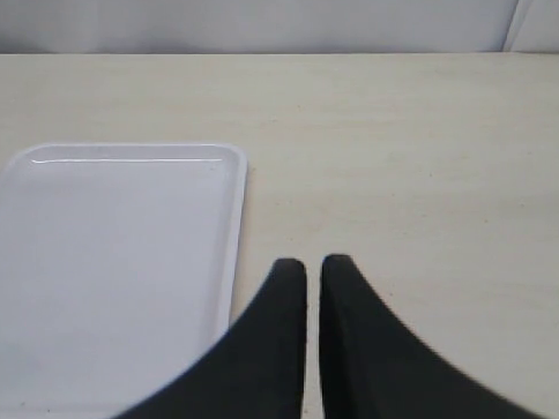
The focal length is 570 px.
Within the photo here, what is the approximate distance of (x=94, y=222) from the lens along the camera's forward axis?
15.85 inches

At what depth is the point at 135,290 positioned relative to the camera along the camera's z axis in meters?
0.354

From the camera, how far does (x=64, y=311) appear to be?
34.3cm

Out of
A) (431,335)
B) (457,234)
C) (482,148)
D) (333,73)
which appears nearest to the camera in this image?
(431,335)

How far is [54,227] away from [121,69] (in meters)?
0.248

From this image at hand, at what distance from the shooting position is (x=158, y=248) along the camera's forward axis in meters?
0.381

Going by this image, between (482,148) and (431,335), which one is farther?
(482,148)

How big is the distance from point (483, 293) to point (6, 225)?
31.8 centimetres

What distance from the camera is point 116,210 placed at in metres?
0.412

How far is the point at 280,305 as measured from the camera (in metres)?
0.094

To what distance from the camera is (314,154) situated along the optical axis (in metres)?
0.463

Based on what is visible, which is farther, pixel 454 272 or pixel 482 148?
pixel 482 148

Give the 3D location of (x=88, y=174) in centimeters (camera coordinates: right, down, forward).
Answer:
(-14.8, -2.7, 44.6)

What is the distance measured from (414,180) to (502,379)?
0.564 ft

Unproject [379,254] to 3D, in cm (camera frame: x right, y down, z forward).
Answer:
(6.5, 2.9, 37.1)

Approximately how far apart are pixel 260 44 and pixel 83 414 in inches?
17.25

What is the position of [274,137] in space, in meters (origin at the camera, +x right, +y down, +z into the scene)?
(-0.004, -0.061, 0.484)

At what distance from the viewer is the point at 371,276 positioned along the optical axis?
0.357 metres

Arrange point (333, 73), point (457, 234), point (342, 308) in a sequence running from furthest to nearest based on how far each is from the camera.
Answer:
point (333, 73), point (457, 234), point (342, 308)

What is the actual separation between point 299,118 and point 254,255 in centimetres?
18.1

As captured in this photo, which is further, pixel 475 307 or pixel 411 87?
pixel 411 87

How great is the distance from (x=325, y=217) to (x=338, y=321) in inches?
12.33

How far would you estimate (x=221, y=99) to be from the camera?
21.20 inches
